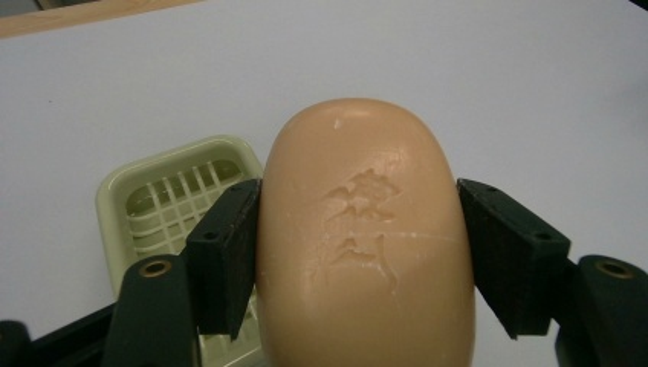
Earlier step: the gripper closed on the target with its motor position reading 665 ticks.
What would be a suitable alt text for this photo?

A gripper holds an orange-tan bar of soap above a white surface, with a pale green slotted dish behind it.

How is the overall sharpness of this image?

The image is slightly soft and a bit grainy, but the main things are clear.

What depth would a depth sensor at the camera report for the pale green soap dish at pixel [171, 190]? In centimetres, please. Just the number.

19.2

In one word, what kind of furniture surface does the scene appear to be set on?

Table

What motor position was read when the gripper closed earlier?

665 ticks

